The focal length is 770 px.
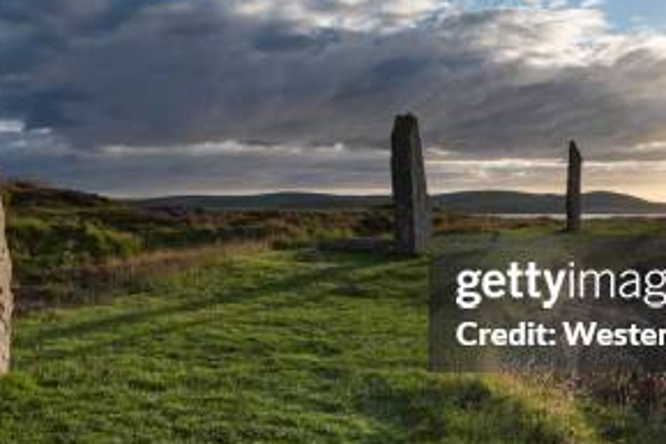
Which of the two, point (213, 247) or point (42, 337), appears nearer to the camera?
point (42, 337)

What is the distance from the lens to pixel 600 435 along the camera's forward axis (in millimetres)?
9972

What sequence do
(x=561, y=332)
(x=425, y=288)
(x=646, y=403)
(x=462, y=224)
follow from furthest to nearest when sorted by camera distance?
(x=462, y=224)
(x=425, y=288)
(x=561, y=332)
(x=646, y=403)

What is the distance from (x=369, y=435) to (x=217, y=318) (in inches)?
263

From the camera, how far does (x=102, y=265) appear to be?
77.7 feet

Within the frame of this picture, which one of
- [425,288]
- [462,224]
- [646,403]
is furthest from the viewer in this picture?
[462,224]

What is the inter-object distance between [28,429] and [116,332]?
5.23 m

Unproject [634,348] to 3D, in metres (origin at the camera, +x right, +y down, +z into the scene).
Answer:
(5.39, 2.24, 14.31)

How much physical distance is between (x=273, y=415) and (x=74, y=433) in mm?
2212

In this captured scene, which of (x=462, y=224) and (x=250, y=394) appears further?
(x=462, y=224)

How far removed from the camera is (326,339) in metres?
13.6

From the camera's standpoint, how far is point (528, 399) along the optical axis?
10.2 metres

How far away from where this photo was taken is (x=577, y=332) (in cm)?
1548

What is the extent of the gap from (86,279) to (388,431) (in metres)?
13.8

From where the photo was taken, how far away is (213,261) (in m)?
22.2

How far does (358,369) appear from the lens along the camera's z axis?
38.5 ft

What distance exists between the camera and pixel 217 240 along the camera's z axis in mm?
31288

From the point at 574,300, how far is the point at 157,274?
1038 centimetres

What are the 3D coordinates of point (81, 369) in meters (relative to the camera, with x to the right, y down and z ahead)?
(-3.52, 2.04, 10.85)

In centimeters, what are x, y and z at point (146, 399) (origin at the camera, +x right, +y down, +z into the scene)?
(-229, 215, 958)

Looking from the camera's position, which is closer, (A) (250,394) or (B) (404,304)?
(A) (250,394)

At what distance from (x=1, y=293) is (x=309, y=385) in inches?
169

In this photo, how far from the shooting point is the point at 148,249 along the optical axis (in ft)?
98.6
